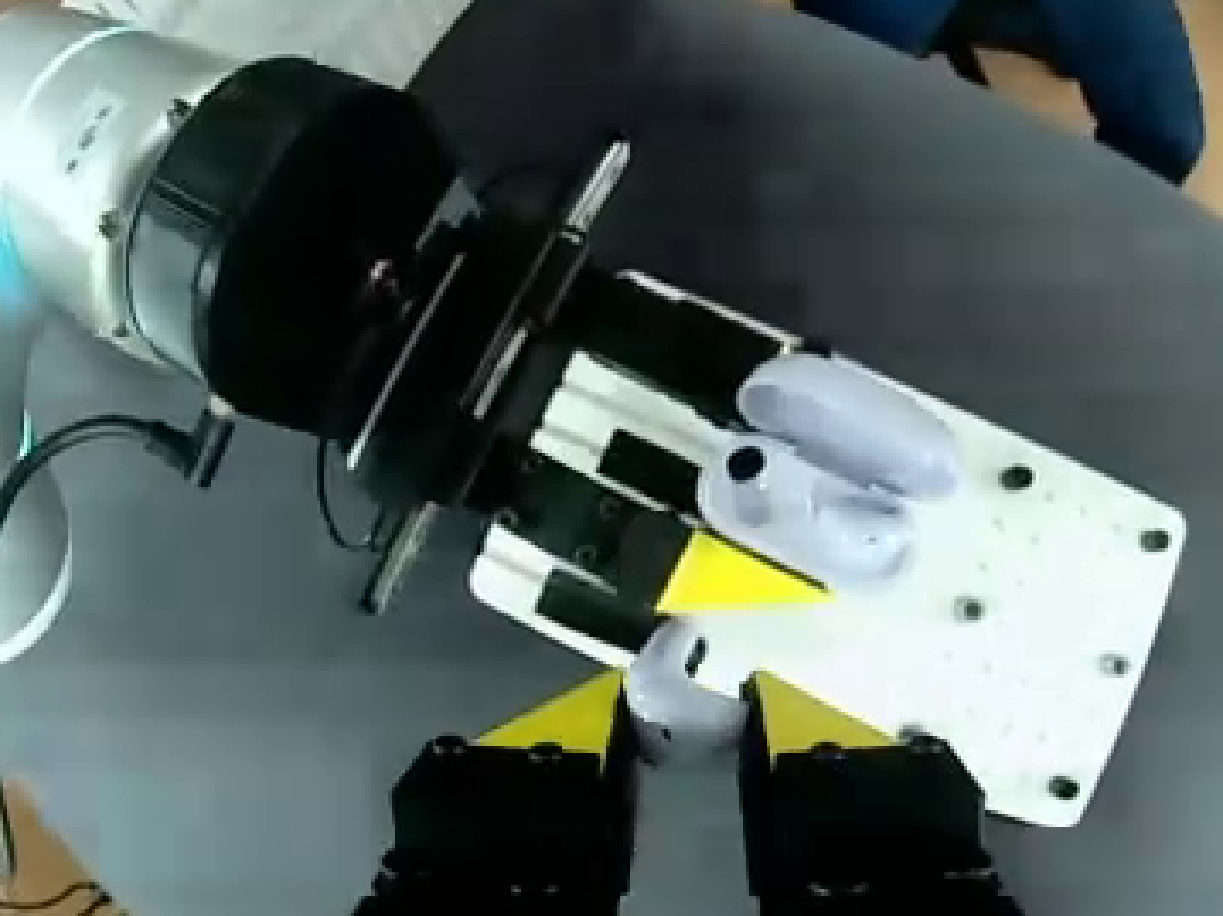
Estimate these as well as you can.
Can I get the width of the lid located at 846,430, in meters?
0.021 m

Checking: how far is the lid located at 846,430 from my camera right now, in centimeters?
14.0 cm

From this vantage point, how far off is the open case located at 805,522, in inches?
5.8 in

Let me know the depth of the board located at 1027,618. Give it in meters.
0.287 m

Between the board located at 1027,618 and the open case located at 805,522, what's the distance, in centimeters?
19.4 cm

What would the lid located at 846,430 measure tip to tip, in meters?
0.047 m

